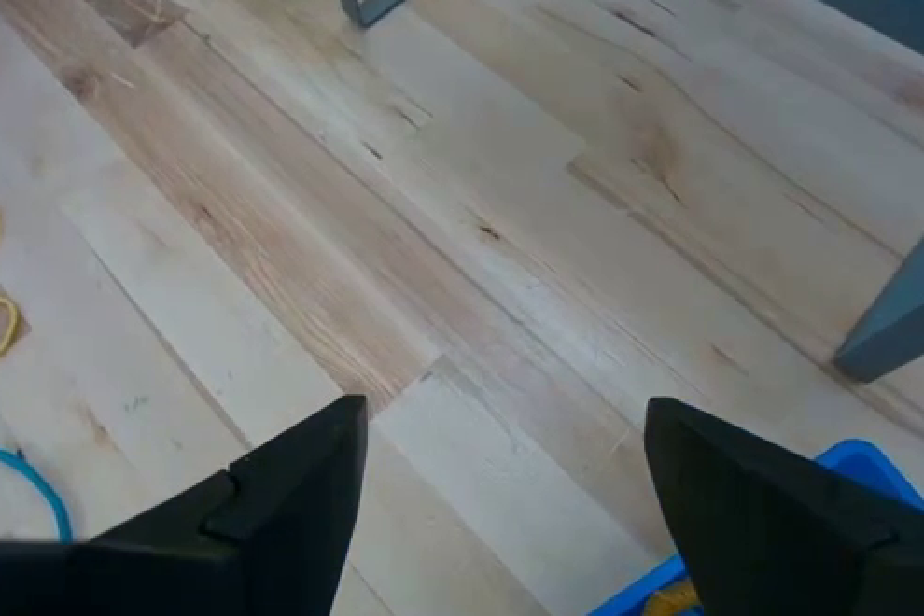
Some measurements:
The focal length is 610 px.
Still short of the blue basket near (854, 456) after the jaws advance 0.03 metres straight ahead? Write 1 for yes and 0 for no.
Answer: 1
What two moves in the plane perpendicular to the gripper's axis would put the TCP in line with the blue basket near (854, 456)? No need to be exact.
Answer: Right by 12 centimetres and down by 5 centimetres.
